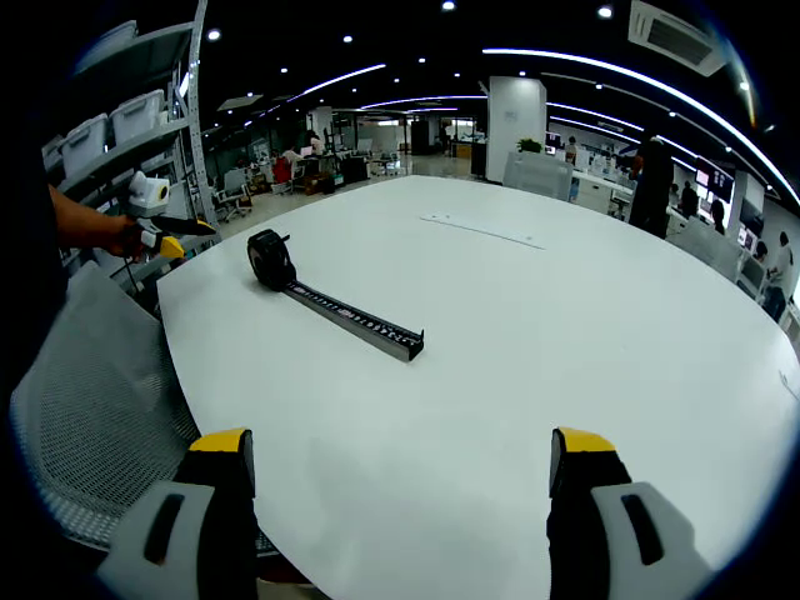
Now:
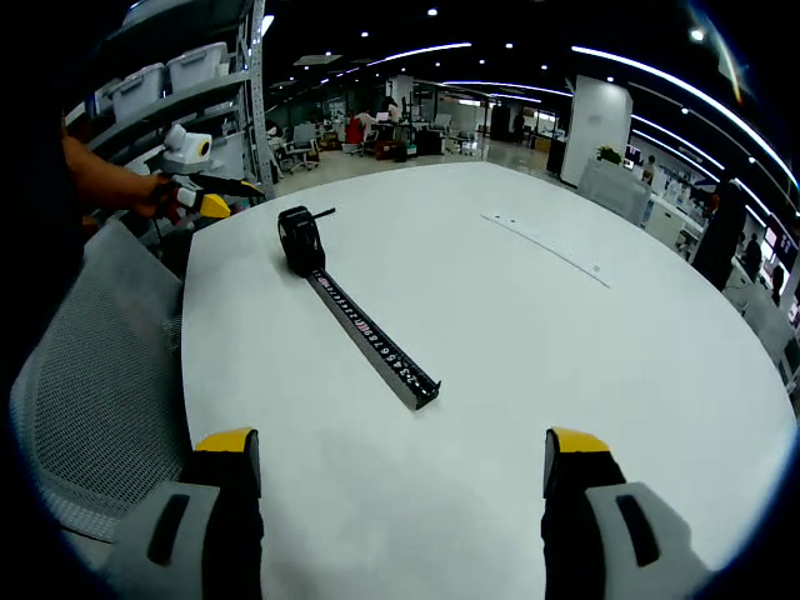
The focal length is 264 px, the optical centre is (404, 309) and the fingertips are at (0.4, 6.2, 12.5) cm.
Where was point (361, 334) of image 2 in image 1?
[346, 318]
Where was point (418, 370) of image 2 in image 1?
[402, 330]
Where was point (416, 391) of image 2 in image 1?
[406, 344]
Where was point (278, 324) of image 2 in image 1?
[266, 329]
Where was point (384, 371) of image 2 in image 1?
[373, 340]
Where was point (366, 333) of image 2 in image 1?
[350, 316]
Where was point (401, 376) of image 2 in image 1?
[390, 338]
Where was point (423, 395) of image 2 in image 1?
[411, 346]
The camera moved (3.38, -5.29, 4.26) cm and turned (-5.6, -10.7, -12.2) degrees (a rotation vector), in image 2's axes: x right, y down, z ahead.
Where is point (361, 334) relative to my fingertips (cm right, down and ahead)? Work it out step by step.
Same point in image 1: (346, 318)
Lens distortion: small
With the camera's turn undone = (346, 318) rotated by (5.6, 10.7, 12.2) degrees = (398, 285)
Shift in y = 285 − 334 = -49 px
Pixels from centre = 285 − 309 = -24 px
Depth = (focal length × move down − pixels from centre × move ahead) ÷ shift = (264 × (-5.29) − (-24) × 4.26) ÷ (-49) = (-1396.56 − (-102.24)) ÷ (-49) = -1294.32 ÷ (-49) = 26.4 cm
Right of the camera = (x − centre x) × depth ÷ focal length = (361 − 404) × 26.4 ÷ 264 = -4.3 cm
Down from the camera = (y − centre y) × depth ÷ focal length = (334 − 309) × 26.4 ÷ 264 = 2.5 cm
From the fingertips = (right, down, depth) − fingertips = (-4.3, 2.5, 26.4) − (0.4, 6.2, 12.5) = (-4.7, -3.7, 13.9) cm
Is that point where the fingertips would close? no
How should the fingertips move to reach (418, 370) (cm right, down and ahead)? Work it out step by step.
Same point in image 1: (402, 330)
Lens distortion: small
With the camera's turn undone = (402, 330) rotated by (5.6, 10.7, 12.2) degrees = (450, 309)
Shift in y = 309 − 370 = -61 px
Pixels from centre = 309 − 309 = 0 px
Depth = (focal length × move down − pixels from centre × move ahead) ÷ shift = (264 × (-5.29) − 0 × 4.26) ÷ (-61) = (-1396.56 − 0) ÷ (-61) = -1396.56 ÷ (-61) = 22.9 cm
Right of the camera = (x − centre x) × depth ÷ focal length = (418 − 404) × 22.9 ÷ 264 = 1.2 cm
Down from the camera = (y − centre y) × depth ÷ focal length = (370 − 309) × 22.9 ÷ 264 = 5.3 cm
From the fingertips = (right, down, depth) − fingertips = (1.2, 5.3, 22.9) − (0.4, 6.2, 12.5) = (0.8, -0.9, 10.4) cm
Is that point where the fingertips would close? no
